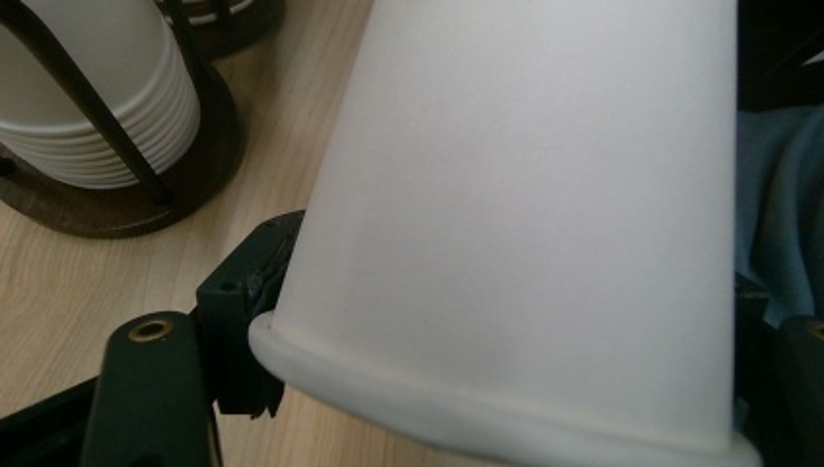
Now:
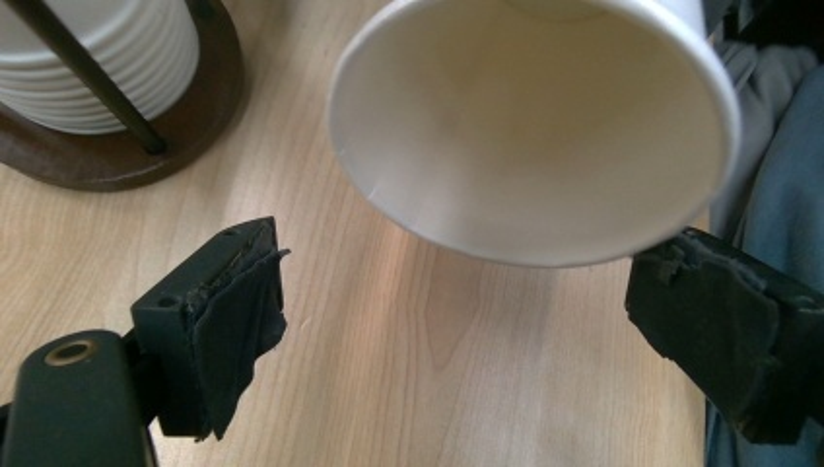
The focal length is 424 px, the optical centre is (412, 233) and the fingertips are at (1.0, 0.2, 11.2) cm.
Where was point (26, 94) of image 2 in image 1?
[57, 157]
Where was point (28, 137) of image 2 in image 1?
[50, 193]
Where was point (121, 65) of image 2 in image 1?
[141, 129]
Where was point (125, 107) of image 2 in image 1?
[141, 164]
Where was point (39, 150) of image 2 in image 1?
[59, 204]
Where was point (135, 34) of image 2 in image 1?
[153, 104]
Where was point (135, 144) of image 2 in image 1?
[144, 197]
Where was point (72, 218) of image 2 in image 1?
[86, 263]
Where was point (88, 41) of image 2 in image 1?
[118, 112]
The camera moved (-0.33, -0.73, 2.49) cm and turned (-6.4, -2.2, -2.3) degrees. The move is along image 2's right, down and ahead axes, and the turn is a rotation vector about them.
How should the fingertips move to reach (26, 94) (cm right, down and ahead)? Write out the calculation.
In image 1: (57, 157)
Lens distortion: small
Corrected for the turn = (57, 157) rotated by (6.4, 2.2, 2.3) degrees = (79, 96)
Shift in x = 79 - 26 = 53 px
Pixels from centre = 79 - 412 = -333 px
Depth = (focal length * move right - pixels from centre * move ahead) / shift = (424 * (-0.33) - (-333) * 2.49) / 53 = (-139.92 - (-829.17)) / 53 = 689.25 / 53 = 13.0 cm
Right of the camera: about -12.0 cm
Down from the camera: about -4.3 cm
From the fingertips = (right, down, depth) - fingertips = (-12.0, -4.3, 13.0) - (1.0, 0.2, 11.2) = (-13.0, -4.5, 1.8) cm
If I closed now, would that point be between the fingertips? no
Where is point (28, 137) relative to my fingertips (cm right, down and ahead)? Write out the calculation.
In image 1: (50, 193)
Lens distortion: small
Corrected for the turn = (50, 193) rotated by (6.4, 2.2, 2.3) degrees = (74, 132)
Shift in x = 74 - 28 = 46 px
Pixels from centre = 74 - 412 = -338 px
Depth = (focal length * move right - pixels from centre * move ahead) / shift = (424 * (-0.33) - (-338) * 2.49) / 46 = (-139.92 - (-841.62)) / 46 = 701.7 / 46 = 15.3 cm
Right of the camera = (x - centre x) * depth / focal length = (28 - 412) * 15.3 / 424 = -13.9 cm
Down from the camera = (y - centre y) * depth / focal length = (137 - 233) * 15.3 / 424 = -3.5 cm
From the fingertips = (right, down, depth) - fingertips = (-13.9, -3.5, 15.3) - (1.0, 0.2, 11.2) = (-14.9, -3.7, 4.1) cm
If I closed now, would that point be between the fingertips? no
